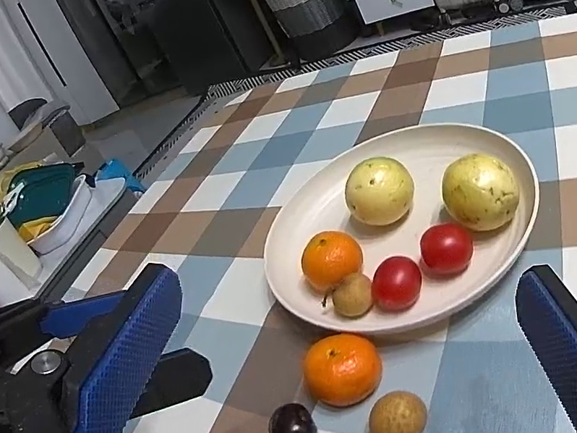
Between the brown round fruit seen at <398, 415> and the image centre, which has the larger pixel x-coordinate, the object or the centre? The object.
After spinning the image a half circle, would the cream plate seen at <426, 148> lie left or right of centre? Left.
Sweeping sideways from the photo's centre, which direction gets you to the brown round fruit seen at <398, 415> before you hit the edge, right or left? Right.
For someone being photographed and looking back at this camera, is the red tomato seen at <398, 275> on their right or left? Left.
